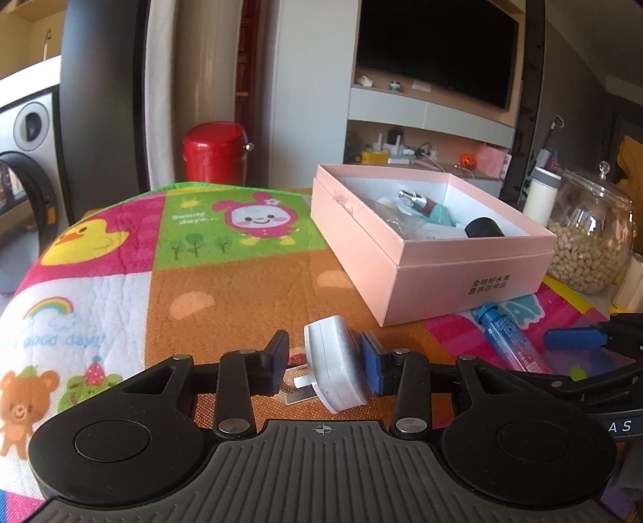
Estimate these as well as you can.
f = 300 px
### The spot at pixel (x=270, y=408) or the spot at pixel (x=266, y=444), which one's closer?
The spot at pixel (x=266, y=444), by the look of it.

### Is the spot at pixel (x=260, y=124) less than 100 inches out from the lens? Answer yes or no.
yes

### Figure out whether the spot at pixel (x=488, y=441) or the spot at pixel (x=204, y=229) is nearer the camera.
The spot at pixel (x=488, y=441), it seems.

